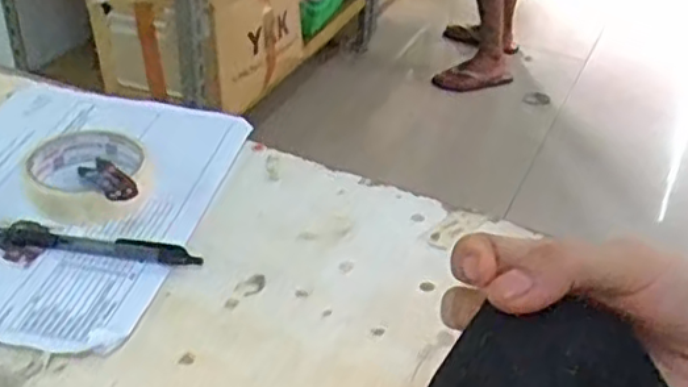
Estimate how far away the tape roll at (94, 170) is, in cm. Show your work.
Edge pixels: (23, 174), (150, 174)
Real size ~ 9.4 cm
Apparent size = 150 - 23 = 127 px
Focal length ~ 790 px
Depth = focal length * real size / apparent size = 790 * 9.4 / 127 = 58.5 cm
